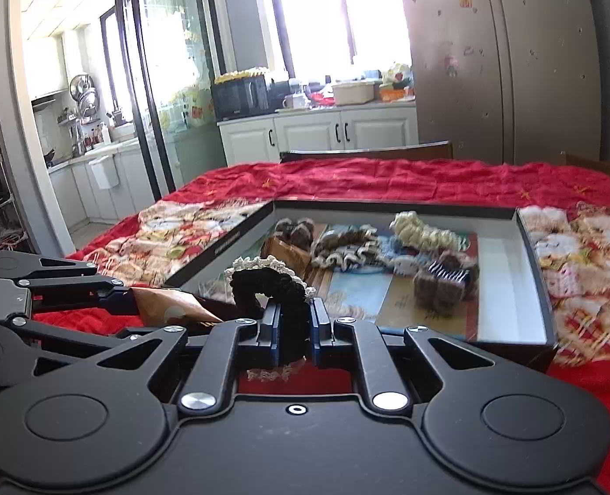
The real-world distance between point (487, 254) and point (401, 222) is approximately 102 millimeters.
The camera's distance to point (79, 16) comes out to 2255 millimeters.
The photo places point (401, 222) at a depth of 312 millimeters.
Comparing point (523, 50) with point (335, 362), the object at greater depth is point (523, 50).
